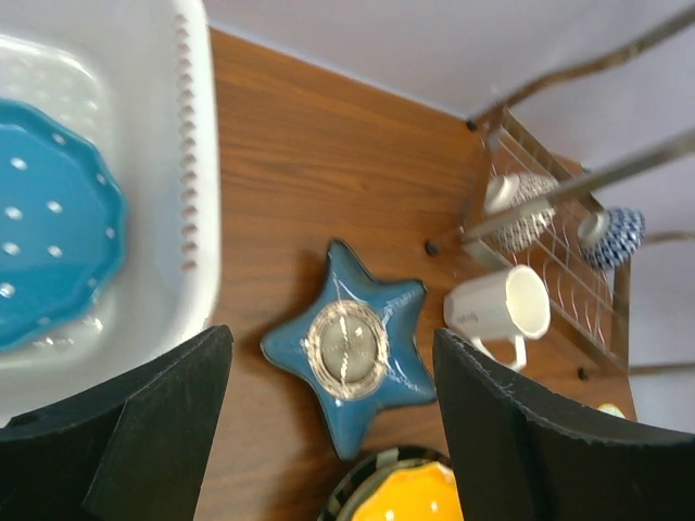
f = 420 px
[INFO] lateral move to align with the blue dotted plate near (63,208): Left by 22 centimetres.
[INFO] the blue dotted plate depth from viewpoint: 34 centimetres.
